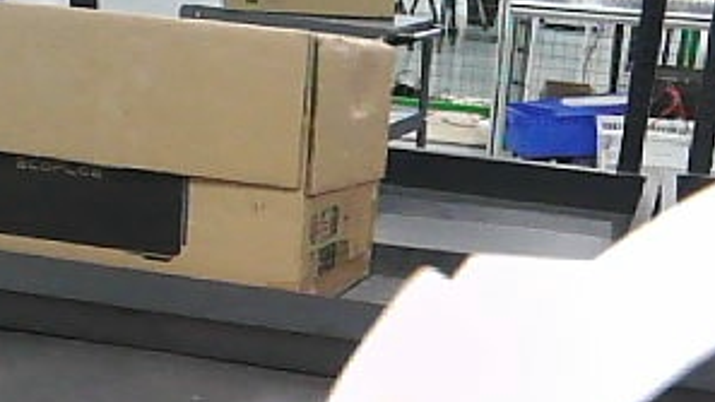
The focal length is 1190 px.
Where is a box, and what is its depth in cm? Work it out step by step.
Location: (116, 140)
Opposite edges: (84, 260), (110, 16)
Size in pixels = sqrt((110 - 84)^2 + (260 - 16)^2) = 245 px
Real size: about 21.3 cm
Depth = focal length * real size / size in pixels = 1190 * 21.3 / 245 = 103.5 cm
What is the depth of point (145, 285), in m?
1.03
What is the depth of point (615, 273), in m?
0.10
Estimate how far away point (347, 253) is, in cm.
113.1
